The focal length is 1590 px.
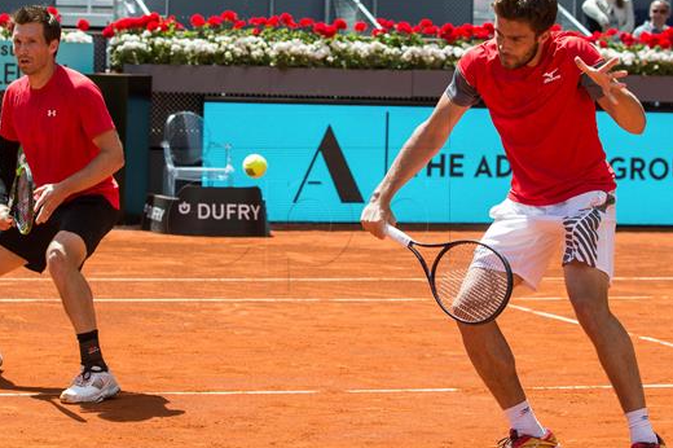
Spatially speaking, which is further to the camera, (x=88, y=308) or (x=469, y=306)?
(x=88, y=308)

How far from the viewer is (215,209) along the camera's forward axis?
1718 centimetres

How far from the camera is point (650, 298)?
41.6 ft

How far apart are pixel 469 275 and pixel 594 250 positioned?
490 mm

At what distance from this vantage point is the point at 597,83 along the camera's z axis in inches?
227

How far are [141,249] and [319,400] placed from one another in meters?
7.95

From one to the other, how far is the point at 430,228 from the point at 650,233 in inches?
108

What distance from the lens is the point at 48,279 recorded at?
12.7m

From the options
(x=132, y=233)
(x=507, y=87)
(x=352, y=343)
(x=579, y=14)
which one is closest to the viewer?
(x=507, y=87)

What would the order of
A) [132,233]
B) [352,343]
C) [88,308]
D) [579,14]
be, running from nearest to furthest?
[88,308] → [352,343] → [132,233] → [579,14]

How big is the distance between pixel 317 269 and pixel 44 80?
21.9 ft

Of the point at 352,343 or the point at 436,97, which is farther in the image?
the point at 436,97

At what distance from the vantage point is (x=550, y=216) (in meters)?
5.97

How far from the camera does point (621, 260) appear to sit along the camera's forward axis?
51.7ft

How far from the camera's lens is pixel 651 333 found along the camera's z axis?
10613 millimetres

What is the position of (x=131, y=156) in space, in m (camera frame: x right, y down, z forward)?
(-2.35, -0.78, 18.11)

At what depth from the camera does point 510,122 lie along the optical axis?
19.8 feet

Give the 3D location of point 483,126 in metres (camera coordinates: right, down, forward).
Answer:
(1.76, -1.17, 19.00)

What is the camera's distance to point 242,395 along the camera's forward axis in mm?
7864

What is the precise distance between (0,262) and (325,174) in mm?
10751

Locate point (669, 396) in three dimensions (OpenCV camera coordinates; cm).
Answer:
(169, 88, 811)

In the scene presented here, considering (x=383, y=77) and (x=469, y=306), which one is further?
(x=383, y=77)

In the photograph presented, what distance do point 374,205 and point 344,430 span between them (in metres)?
1.46
